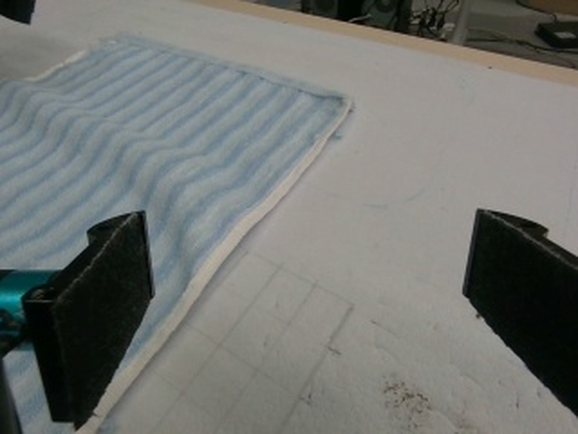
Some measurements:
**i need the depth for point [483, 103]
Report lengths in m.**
About 0.293 m

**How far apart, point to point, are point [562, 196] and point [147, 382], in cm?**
About 23.6 cm

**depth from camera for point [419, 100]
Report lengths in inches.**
About 11.7 in

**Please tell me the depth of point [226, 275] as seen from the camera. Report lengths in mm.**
About 190 mm

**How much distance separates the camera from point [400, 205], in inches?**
About 8.8 in

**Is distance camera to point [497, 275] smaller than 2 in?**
No

